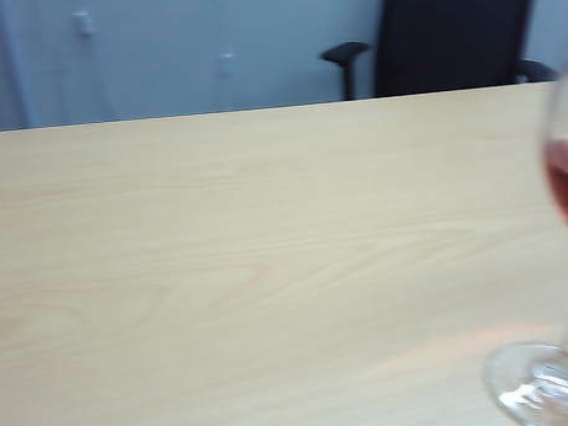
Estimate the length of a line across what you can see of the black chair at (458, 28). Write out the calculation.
Actual span: about 45.4 cm
Opposite edges: (378, 36), (525, 23)
Apparent span = sqrt((525 - 378)^2 + (36 - 23)^2) = 148 px
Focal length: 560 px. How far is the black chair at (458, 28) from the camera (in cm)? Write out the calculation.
Distance = focal length * actual span / apparent span = 560 * 45.4 / 148 = 171.8 cm
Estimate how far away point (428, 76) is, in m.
1.85
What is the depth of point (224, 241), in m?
0.44
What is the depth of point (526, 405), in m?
0.30
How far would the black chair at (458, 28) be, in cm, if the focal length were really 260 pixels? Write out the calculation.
Distance = focal length * actual span / apparent span = 260 * 45.4 / 148 = 79.8 cm
